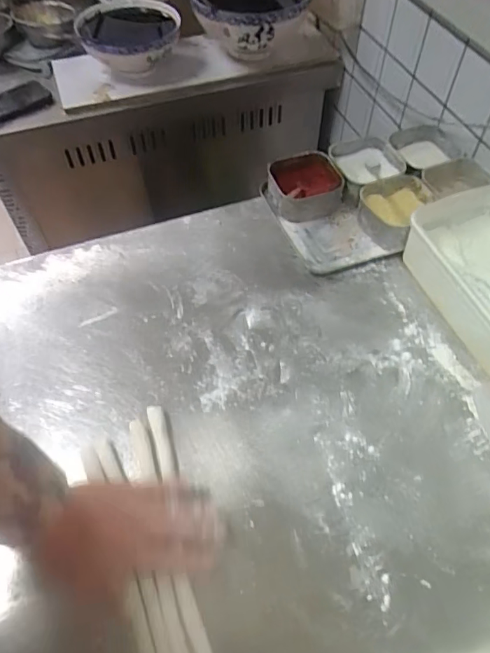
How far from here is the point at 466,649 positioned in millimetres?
449

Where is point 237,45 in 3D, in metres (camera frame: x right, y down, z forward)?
(-0.013, -0.509, 0.880)

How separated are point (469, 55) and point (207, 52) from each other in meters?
0.478

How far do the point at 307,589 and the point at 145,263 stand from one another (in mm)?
470

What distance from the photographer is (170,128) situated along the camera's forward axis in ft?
3.175

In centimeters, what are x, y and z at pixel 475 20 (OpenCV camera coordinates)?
(35.6, -47.5, 75.3)

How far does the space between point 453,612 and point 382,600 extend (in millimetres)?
68

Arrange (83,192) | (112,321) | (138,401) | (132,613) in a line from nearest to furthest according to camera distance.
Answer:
1. (132,613)
2. (138,401)
3. (112,321)
4. (83,192)

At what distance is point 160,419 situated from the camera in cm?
56.5

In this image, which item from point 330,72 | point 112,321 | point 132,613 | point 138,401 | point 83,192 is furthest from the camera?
point 83,192

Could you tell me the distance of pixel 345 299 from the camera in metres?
0.677

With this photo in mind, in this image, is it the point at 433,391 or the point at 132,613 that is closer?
the point at 132,613

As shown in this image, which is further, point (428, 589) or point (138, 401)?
point (138, 401)

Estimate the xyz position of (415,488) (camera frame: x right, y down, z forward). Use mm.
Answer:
(187, 177, 533)

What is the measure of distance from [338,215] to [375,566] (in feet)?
1.597

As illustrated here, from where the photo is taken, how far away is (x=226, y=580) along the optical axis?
0.480 meters

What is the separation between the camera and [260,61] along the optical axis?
93.1 cm

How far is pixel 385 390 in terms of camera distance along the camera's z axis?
1.964 feet

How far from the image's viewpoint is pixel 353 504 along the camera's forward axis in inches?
20.63

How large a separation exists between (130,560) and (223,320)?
0.311 metres

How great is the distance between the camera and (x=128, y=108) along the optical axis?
0.897 m

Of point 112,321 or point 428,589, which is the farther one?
point 112,321

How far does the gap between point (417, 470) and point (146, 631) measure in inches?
12.68
